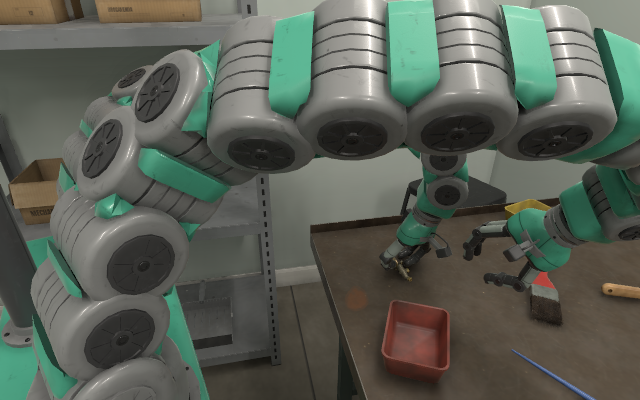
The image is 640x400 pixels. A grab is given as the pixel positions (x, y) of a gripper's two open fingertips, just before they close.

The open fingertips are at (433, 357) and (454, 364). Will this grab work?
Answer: Yes

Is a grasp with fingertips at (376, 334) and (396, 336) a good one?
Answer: Yes

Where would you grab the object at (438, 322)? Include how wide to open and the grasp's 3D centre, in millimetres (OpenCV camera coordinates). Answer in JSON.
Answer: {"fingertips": [[429, 349], [458, 354]], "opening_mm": 47, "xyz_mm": [207, 254, 658]}

